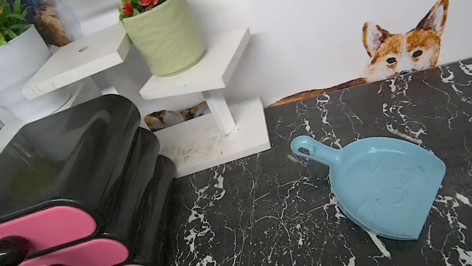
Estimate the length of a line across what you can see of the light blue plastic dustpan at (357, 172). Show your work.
Actual size ≈ 20.4 cm
Opposite edges: (291, 144), (431, 205)
Apparent size = √((431 - 291)² + (205 - 144)²) = 153 px
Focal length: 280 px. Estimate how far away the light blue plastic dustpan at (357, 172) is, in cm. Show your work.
Depth = focal length · actual size / apparent size = 280 · 20.4 / 153 = 37.3 cm
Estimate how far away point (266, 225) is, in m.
0.41
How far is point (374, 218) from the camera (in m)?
0.36
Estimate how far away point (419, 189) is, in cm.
36.6
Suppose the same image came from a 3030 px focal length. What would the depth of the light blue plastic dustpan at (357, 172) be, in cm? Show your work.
Depth = focal length · actual size / apparent size = 3030 · 20.4 / 153 = 404.0 cm
